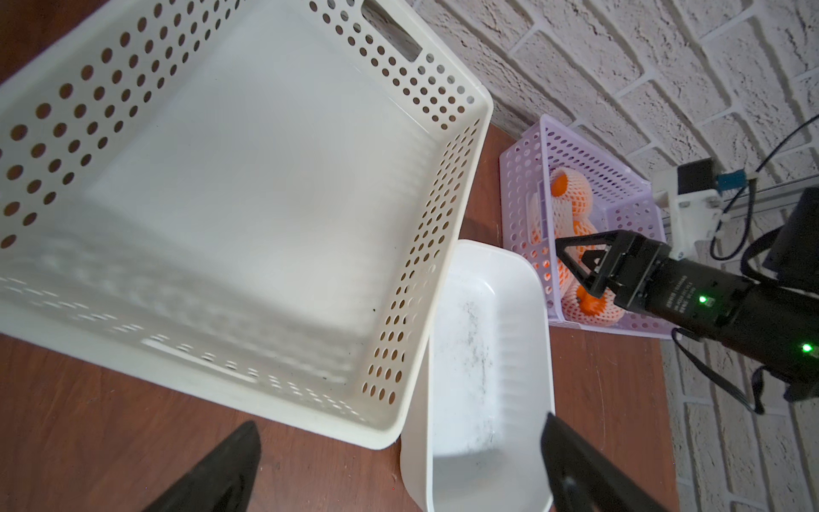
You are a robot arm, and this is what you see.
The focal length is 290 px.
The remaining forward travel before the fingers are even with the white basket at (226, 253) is 153 mm.
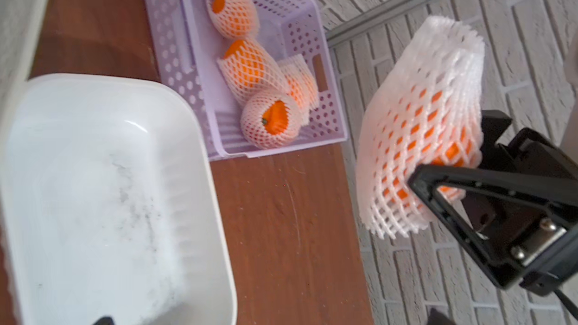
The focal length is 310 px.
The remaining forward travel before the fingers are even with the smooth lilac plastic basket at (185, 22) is 275 mm.
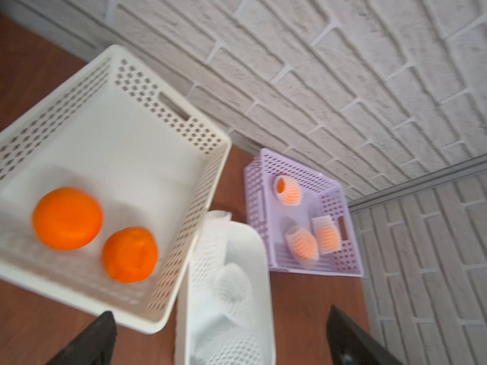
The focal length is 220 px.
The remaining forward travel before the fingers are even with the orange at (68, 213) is 171 mm.
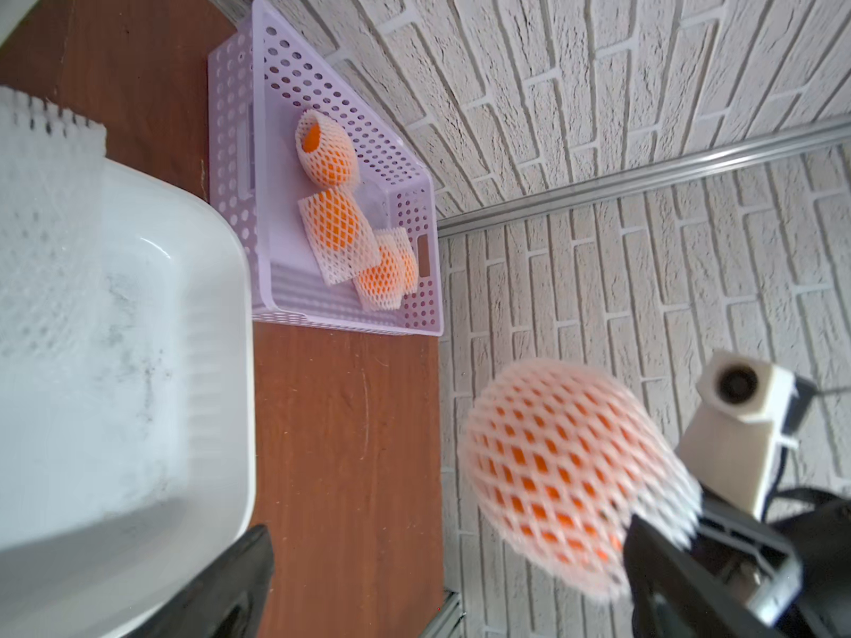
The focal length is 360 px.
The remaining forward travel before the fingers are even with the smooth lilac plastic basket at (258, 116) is 270 mm.
